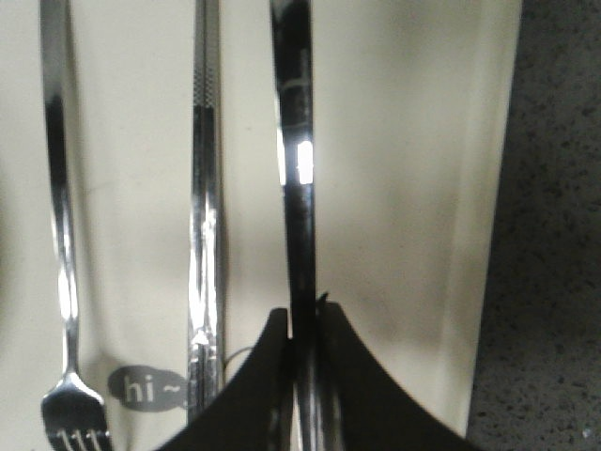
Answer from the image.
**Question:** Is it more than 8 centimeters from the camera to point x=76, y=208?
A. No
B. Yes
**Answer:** B.

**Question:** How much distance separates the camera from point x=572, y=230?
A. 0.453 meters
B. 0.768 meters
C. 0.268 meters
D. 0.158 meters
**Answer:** D.

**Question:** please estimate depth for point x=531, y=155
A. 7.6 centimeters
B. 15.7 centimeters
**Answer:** B.

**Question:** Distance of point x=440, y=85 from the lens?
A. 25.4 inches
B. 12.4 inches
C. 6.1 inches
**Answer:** C.

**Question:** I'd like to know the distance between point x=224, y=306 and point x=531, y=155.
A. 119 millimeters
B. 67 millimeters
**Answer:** A.

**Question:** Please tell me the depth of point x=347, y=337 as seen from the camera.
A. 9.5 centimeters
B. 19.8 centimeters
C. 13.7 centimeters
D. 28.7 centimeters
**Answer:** A.

